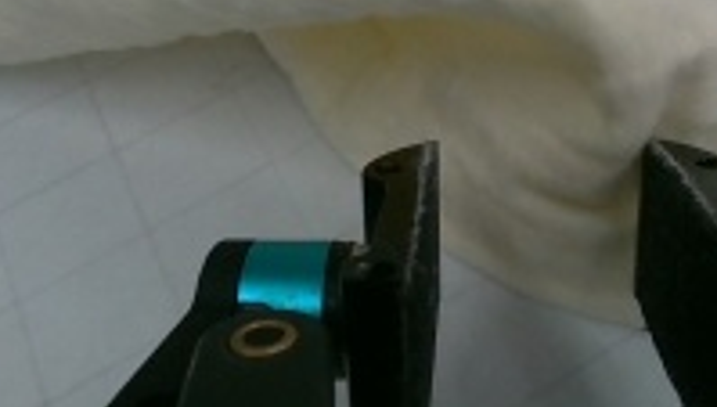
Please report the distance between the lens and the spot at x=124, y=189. 14.7 centimetres
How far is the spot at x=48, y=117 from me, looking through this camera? 15.9 centimetres
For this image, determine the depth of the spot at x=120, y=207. 14.5 centimetres
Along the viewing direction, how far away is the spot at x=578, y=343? 11.5 centimetres
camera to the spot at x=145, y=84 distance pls 15.8 centimetres
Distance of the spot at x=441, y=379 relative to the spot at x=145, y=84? 8.4 centimetres
